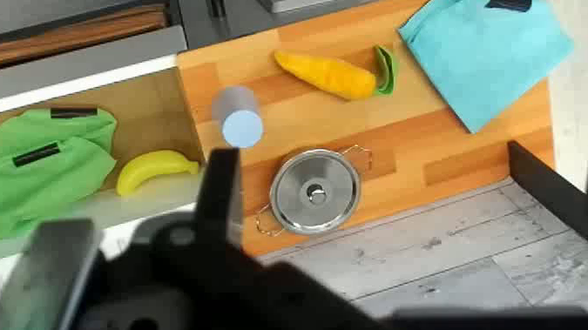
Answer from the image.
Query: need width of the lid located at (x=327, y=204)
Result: I'd say 10.0cm.
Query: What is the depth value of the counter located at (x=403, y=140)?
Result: Roughly 71.3cm.
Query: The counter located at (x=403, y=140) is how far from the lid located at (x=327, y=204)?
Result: They're about 11.1cm apart.
